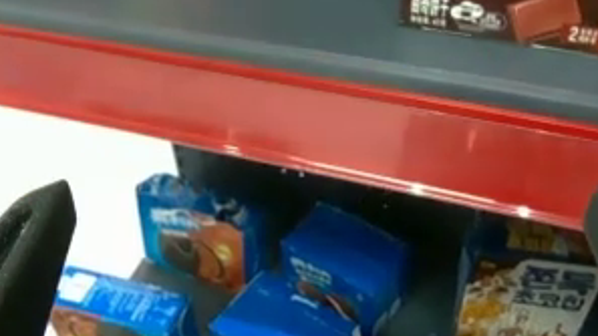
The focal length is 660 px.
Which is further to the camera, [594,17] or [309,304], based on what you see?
[309,304]

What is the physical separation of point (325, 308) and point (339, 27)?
0.32 m

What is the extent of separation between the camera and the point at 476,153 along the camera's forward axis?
0.846 ft

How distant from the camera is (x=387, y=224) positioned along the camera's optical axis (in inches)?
26.27

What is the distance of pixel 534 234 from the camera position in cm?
51.4

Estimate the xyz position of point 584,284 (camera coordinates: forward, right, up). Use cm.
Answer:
(51.1, 22.3, -9.1)

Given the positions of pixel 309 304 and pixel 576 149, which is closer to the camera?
pixel 576 149

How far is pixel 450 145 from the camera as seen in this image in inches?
10.25

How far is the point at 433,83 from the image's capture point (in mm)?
263

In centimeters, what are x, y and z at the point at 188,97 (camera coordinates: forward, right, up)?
(29.2, -4.8, 3.0)

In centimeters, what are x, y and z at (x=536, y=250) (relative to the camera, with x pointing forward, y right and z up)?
(50.6, 18.2, -6.4)

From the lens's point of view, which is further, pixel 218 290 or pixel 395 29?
pixel 218 290

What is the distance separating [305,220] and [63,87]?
0.35 metres

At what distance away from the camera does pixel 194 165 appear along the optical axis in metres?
0.68

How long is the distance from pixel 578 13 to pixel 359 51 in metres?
0.08

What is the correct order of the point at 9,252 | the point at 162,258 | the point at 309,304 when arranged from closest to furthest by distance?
the point at 9,252, the point at 309,304, the point at 162,258

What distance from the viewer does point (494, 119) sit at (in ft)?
0.83

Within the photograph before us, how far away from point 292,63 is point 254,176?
1.313 feet

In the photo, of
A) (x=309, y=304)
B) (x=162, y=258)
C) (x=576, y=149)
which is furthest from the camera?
(x=162, y=258)

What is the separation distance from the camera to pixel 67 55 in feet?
1.00

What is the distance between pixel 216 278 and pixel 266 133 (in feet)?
1.32

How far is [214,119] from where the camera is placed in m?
0.29

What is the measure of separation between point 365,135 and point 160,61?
0.10m
